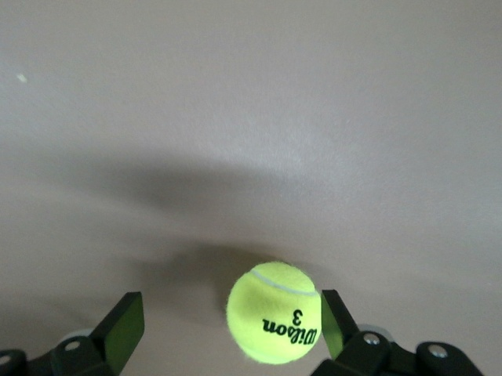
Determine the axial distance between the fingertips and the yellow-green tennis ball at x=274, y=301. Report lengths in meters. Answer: 0.026
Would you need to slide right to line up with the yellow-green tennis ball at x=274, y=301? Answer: yep
